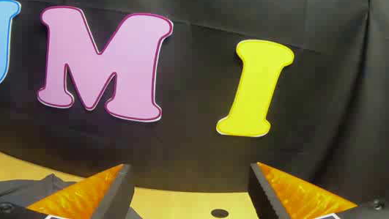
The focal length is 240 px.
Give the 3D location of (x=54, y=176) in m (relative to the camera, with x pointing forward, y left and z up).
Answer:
(0.677, 0.466, -0.284)

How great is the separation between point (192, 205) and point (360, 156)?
0.557m

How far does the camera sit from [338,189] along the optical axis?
636mm

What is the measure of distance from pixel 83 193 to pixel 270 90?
0.611 metres

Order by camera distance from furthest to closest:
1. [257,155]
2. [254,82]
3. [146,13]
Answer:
[257,155] → [254,82] → [146,13]

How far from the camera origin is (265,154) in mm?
733

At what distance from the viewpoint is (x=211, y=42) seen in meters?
0.580

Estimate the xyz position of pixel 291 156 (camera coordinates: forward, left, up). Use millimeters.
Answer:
(753, -332, -198)

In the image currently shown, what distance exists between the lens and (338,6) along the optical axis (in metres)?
0.598

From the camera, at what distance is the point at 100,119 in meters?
0.624

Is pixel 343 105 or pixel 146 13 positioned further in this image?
pixel 343 105

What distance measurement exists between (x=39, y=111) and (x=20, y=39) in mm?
250

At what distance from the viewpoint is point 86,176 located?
2.389ft

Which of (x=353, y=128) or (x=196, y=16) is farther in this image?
(x=353, y=128)

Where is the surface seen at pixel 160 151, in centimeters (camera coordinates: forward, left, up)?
(68.9, 9.8, -14.4)

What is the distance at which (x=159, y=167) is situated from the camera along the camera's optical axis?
2.346ft

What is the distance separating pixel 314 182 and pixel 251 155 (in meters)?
0.305

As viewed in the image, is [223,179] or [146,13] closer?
[146,13]

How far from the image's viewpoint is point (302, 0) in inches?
22.66

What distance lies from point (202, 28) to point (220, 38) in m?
0.058

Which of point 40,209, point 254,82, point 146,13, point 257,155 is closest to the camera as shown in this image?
point 40,209

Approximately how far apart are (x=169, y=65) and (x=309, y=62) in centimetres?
42.0

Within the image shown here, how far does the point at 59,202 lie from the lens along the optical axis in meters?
0.096
